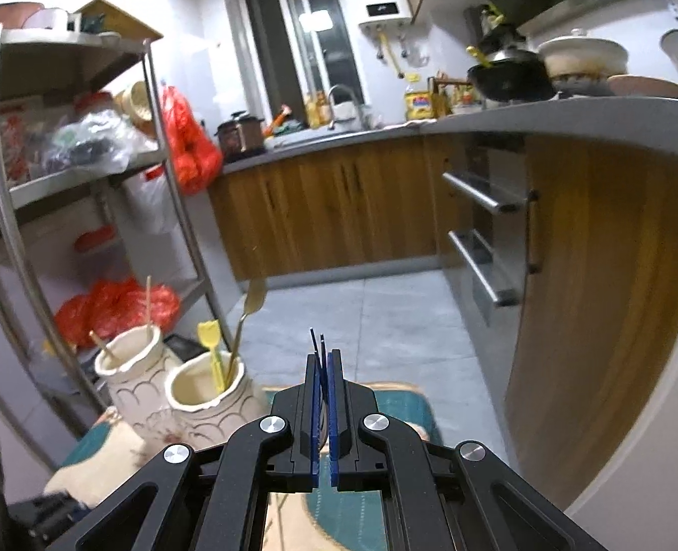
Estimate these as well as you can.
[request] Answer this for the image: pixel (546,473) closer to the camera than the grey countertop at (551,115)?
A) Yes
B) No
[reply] B
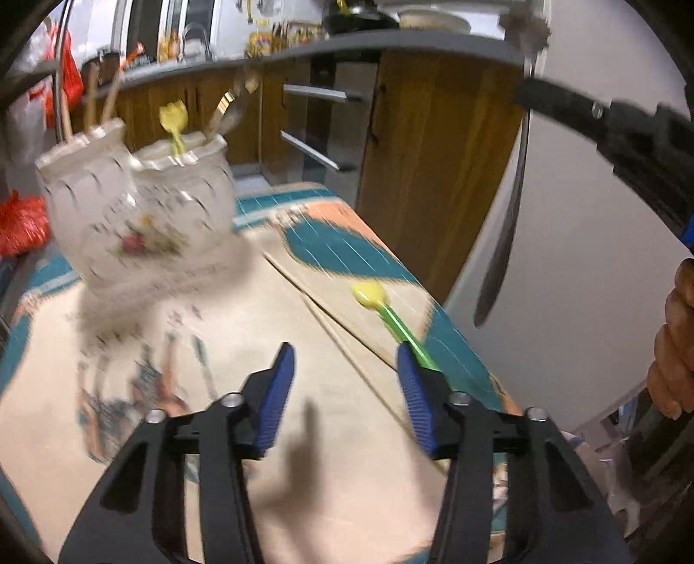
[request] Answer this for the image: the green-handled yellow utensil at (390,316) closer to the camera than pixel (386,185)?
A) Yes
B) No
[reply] A
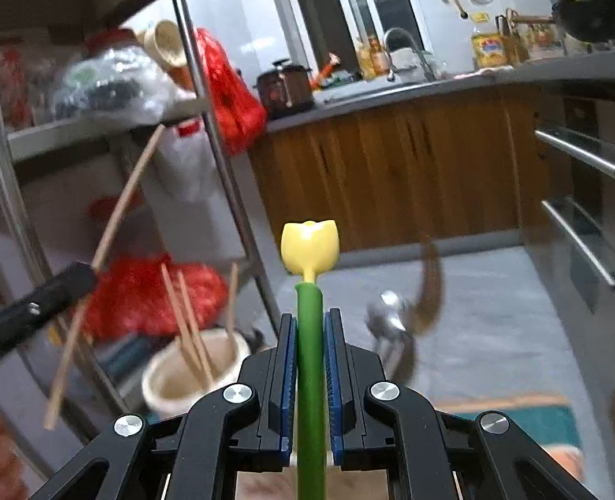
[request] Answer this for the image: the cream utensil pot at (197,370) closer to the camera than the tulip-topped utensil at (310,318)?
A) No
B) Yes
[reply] A
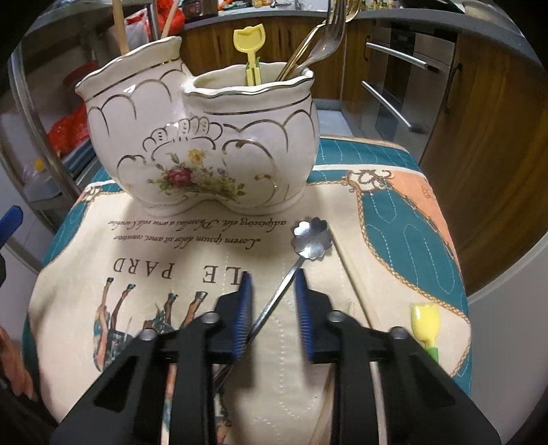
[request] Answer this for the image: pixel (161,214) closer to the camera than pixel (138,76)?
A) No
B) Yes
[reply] A
